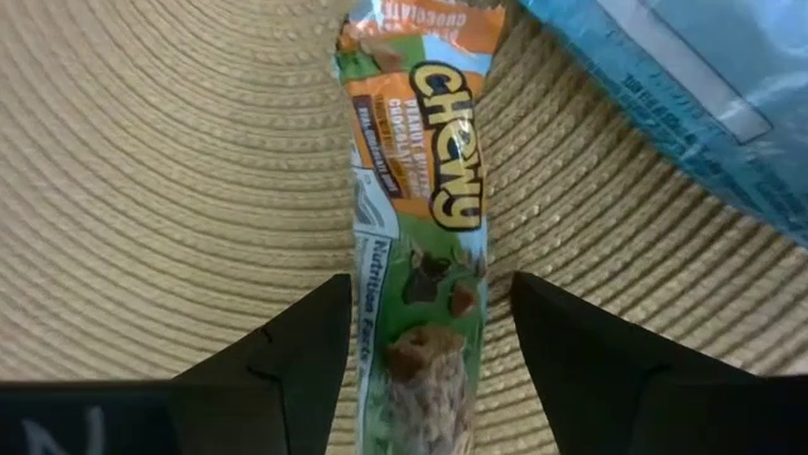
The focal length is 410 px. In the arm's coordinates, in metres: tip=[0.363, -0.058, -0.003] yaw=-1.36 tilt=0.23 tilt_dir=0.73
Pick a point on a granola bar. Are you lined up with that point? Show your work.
Granola bar: at (423, 240)
Spot straight below the gripper: (441, 294)
Offset right in the picture ≈ -0.003 m
Offset up in the picture ≈ 0.019 m
Picture right, in the arm's axes = (cos(yaw), sin(yaw)) = (cos(-1.36), sin(-1.36)) = (0.209, -0.978)
Picture up, in the arm's axes = (-sin(yaw), cos(yaw)) = (0.978, 0.209)
Move = offset right × picture right + offset up × picture up = -0.003 × (0.209, -0.978) + 0.019 × (0.978, 0.209) = (0.018, 0.007) m
New position = tip + move = (0.363, -0.058) + (0.018, 0.007) = (0.381, -0.051) m
Length of the move = √(0.018² + 0.007²) = 0.019 m
Lined up (within 0.02 m)? 0.019 < 0.02, so yes
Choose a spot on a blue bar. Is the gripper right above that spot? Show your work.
Blue bar: at (707, 87)
Spot straight below the gripper: (441, 294)
Offset right in the picture ≈ 0.048 m
Offset up in the picture ≈ 0.048 m
Picture right, in the arm's axes = (cos(yaw), sin(yaw)) = (cos(-1.36), sin(-1.36)) = (0.209, -0.978)
Picture up, in the arm's axes = (-sin(yaw), cos(yaw)) = (0.978, 0.209)
Move = offset right × picture right + offset up × picture up = 0.048 × (0.209, -0.978) + 0.048 × (0.978, 0.209) = (0.057, -0.037) m
New position = tip + move = (0.363, -0.058) + (0.057, -0.037) = (0.420, -0.095) m
Length of the move = √(0.057² + (-0.037)²) = 0.068 m
Lined up (within 0.02 m)? 0.068 ≥ 0.02, so no
